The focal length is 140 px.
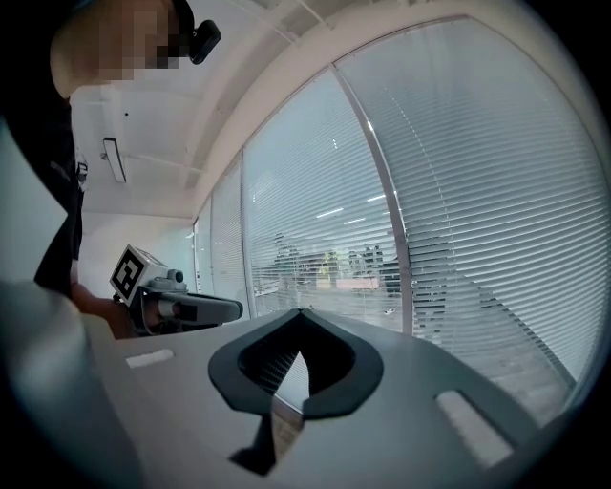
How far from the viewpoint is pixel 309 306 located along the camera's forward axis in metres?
0.718

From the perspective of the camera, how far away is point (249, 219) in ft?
3.655

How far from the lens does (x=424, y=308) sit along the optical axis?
0.384 metres

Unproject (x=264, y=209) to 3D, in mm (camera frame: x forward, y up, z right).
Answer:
(977, 226, -282)

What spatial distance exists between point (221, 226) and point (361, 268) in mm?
1628

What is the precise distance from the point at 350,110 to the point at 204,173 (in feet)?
9.898

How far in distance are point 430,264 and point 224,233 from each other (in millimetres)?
1711

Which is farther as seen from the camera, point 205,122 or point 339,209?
point 205,122

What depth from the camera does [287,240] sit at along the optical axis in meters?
0.825

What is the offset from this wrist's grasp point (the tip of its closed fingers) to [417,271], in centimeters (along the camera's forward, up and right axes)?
(30.3, -4.7, 38.4)

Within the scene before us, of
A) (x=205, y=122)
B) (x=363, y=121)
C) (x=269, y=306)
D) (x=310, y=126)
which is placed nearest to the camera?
(x=363, y=121)

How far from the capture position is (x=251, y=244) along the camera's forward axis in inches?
42.79

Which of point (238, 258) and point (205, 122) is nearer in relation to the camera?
point (238, 258)

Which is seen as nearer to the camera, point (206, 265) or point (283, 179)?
point (283, 179)

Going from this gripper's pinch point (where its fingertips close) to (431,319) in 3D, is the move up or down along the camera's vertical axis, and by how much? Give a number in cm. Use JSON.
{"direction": "down", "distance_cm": 21.1}

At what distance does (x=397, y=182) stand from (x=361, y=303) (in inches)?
19.20

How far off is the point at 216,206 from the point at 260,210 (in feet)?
3.852

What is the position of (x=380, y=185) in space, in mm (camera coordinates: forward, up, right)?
(499, 216, 288)

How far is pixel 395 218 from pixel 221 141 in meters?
2.661

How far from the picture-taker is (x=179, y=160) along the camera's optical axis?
2.232m

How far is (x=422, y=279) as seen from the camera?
1.306 feet

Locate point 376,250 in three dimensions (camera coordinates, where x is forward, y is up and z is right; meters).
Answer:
(0.513, -0.033, 0.269)

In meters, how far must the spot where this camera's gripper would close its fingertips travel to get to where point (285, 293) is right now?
0.778

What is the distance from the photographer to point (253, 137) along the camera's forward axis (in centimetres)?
117.1

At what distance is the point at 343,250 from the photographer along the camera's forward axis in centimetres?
60.6

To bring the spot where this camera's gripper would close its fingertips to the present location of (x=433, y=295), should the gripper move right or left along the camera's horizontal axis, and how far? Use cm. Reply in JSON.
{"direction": "right", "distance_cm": 43.1}

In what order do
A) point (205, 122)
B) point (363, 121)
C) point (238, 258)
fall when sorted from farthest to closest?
point (205, 122), point (238, 258), point (363, 121)
